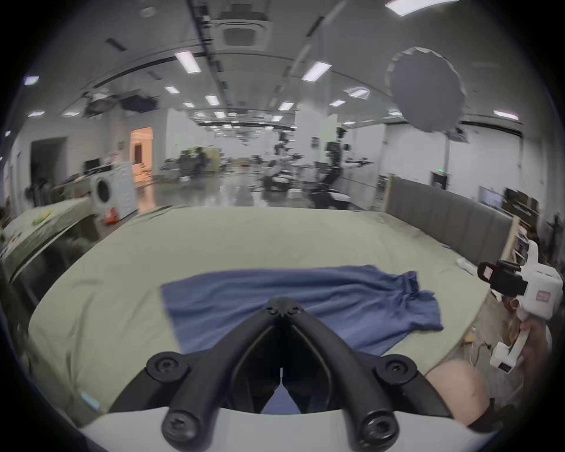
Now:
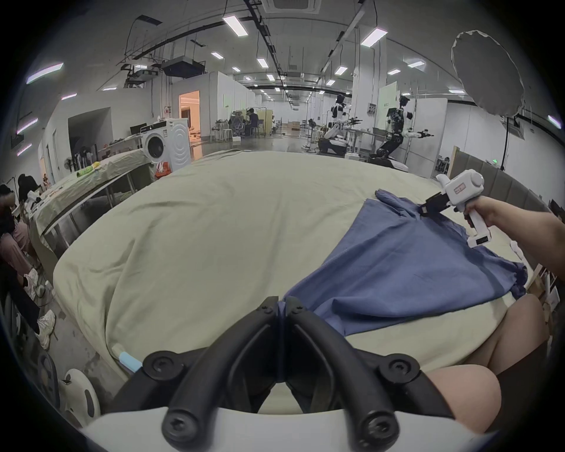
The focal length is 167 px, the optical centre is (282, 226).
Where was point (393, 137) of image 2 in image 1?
[333, 170]
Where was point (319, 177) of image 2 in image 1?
[226, 243]
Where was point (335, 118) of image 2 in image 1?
[278, 156]
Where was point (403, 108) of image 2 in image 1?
[340, 140]
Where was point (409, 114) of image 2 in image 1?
[346, 145]
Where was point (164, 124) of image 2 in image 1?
[112, 167]
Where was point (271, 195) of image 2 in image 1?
[171, 276]
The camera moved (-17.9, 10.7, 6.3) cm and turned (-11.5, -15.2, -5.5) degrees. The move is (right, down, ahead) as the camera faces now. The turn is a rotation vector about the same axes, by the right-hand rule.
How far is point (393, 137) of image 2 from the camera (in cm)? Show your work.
Same point in image 1: (333, 170)
Lens distortion: too large to triangulate
Depth by eye ≈ 212.6 cm
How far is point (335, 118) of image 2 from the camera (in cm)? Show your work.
Same point in image 1: (278, 156)
Lens distortion: too large to triangulate
Depth by eye ≈ 338.5 cm
